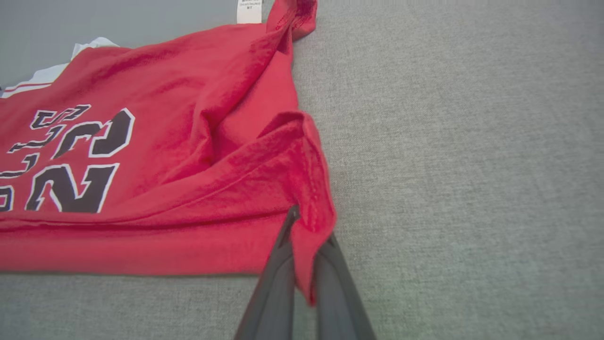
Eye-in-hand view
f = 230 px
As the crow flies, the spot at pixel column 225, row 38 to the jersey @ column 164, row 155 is 14.3 cm.
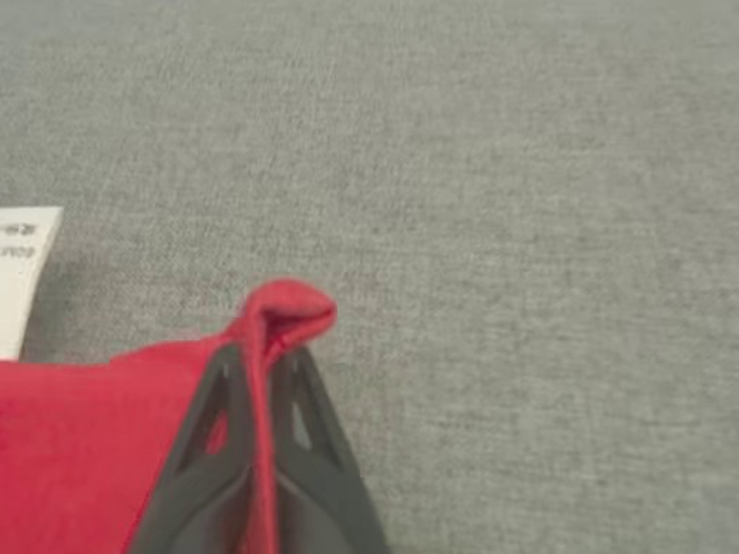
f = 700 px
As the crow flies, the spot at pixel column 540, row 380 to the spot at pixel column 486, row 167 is 5.4 cm.
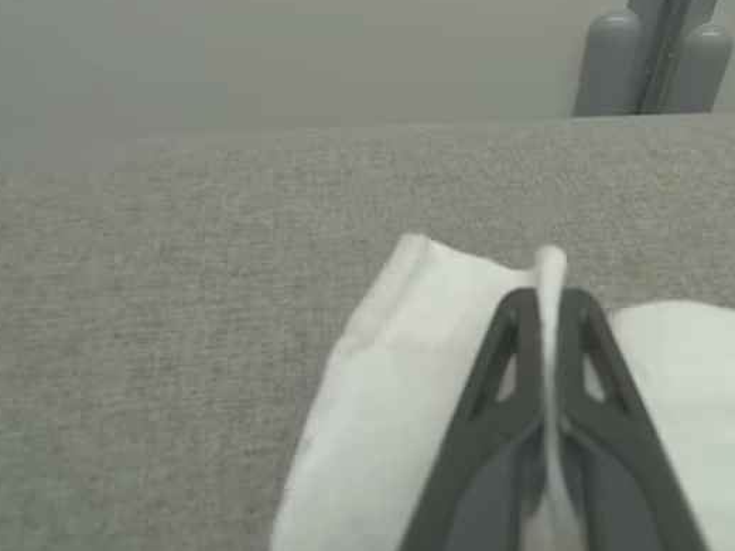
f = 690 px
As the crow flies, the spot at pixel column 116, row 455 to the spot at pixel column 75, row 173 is 9.2 cm.
